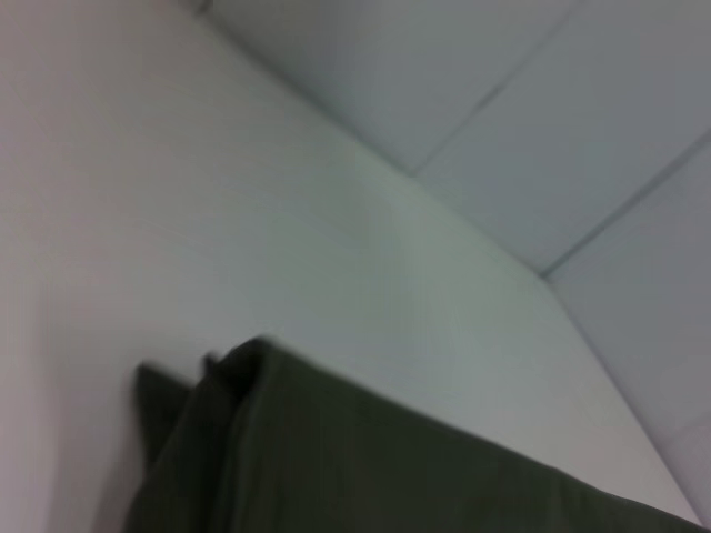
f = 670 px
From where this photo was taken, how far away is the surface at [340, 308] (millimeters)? About 533 mm from the camera.
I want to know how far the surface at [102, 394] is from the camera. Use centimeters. Its depth is about 29.5 cm.
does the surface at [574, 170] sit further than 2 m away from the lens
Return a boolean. False
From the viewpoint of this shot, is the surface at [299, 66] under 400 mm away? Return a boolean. False
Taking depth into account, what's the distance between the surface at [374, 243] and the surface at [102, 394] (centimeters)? Looks like 43.7 cm.
